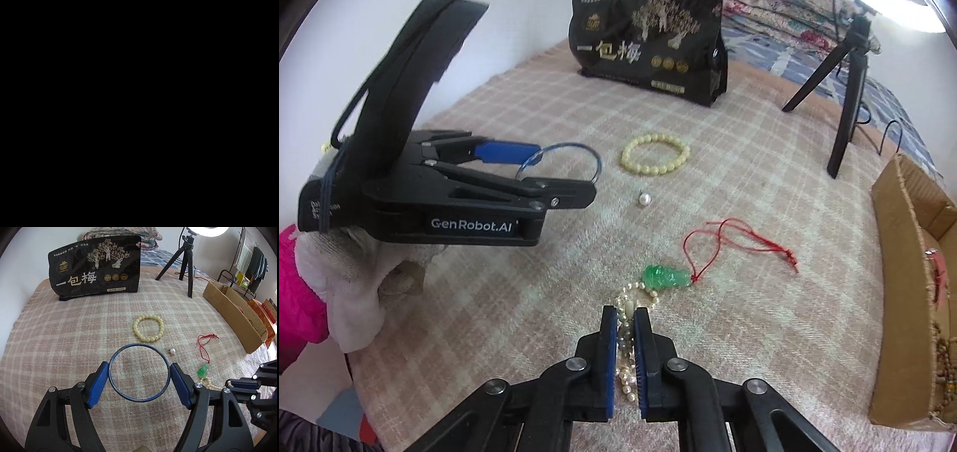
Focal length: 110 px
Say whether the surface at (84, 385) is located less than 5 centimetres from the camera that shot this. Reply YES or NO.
NO
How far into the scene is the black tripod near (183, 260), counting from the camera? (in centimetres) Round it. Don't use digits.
twenty-eight centimetres
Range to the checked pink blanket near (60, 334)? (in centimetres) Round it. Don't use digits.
seventeen centimetres
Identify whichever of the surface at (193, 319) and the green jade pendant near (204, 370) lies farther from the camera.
the surface at (193, 319)
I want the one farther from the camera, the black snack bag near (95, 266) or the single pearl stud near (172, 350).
the black snack bag
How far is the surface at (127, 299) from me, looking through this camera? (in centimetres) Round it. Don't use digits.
twenty-four centimetres
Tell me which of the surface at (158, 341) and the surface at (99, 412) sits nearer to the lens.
the surface at (99, 412)
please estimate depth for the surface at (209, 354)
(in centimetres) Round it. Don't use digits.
seventeen centimetres
